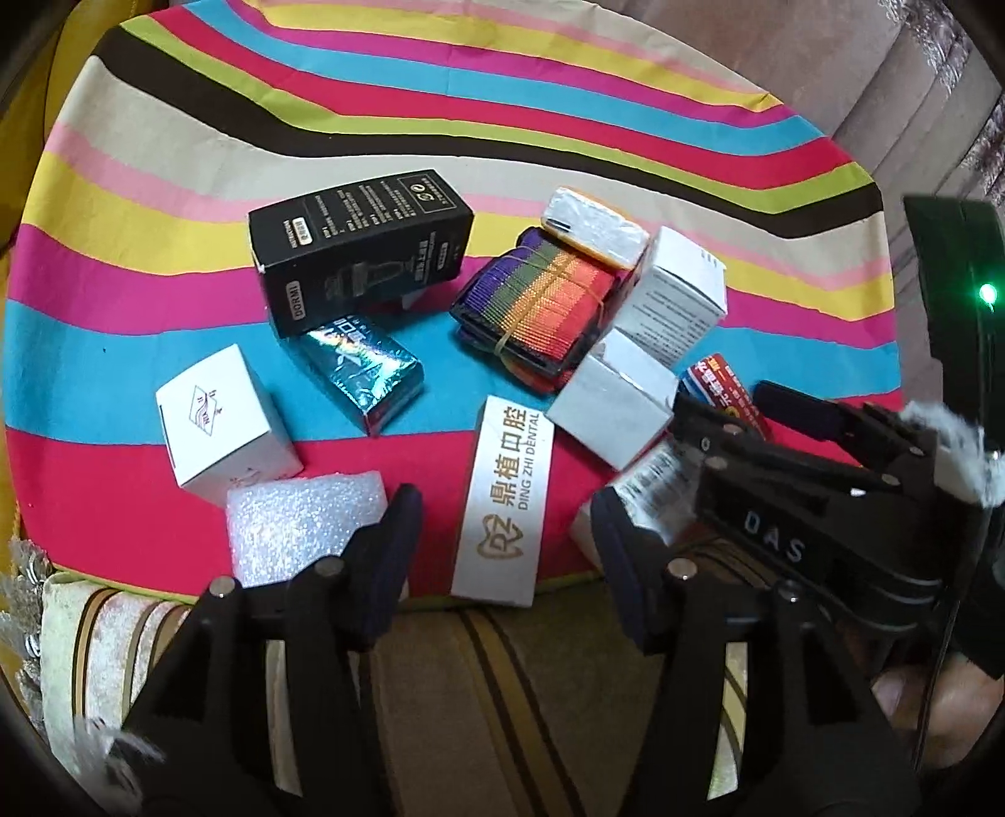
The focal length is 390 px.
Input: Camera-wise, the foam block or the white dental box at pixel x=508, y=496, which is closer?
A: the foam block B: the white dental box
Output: A: the foam block
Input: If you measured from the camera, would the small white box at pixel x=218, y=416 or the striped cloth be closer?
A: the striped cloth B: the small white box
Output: B: the small white box
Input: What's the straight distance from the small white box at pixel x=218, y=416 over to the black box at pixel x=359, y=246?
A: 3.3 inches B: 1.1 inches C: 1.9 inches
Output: A: 3.3 inches
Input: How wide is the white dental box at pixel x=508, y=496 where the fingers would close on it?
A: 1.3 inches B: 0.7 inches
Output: A: 1.3 inches
